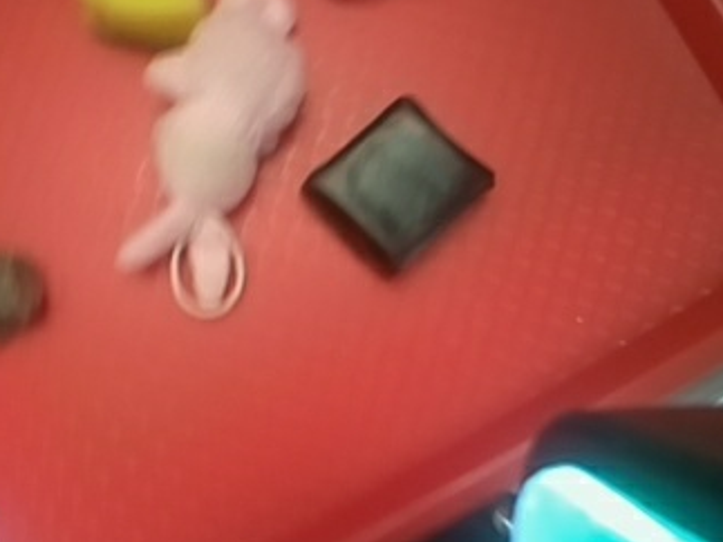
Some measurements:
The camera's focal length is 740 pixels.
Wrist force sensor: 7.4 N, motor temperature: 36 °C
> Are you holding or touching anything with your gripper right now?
No, I can't see my gripper holding or touching anything.
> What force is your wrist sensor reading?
It reads 7.4 N.
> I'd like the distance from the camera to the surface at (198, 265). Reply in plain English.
It's about 250 millimetres away.
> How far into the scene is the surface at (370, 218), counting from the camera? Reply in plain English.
239 millimetres.
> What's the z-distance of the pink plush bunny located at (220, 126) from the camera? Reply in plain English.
Its depth is about 234 millimetres.
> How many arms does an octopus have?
An octopus has eight arms.
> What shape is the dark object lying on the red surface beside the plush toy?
It is roughly square, with slightly curved-in sides.
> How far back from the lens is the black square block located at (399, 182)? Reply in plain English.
It's roughly 241 millimetres from the lens.
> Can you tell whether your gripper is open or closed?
No, too little of my gripper is visible to tell whether it is open or closed.
